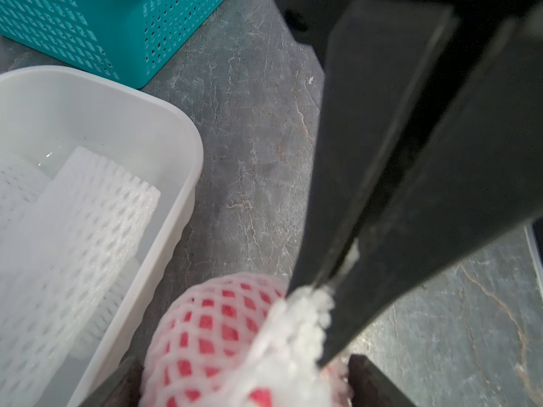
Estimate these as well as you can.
Relative to the end effector, the white tub at (126, 99) falls on the left.
In my own camera frame, to point at the white tub at (126, 99) I have to go up.
The remaining forward travel before the fingers are even with the white tub at (126, 99) is 14.5 cm.
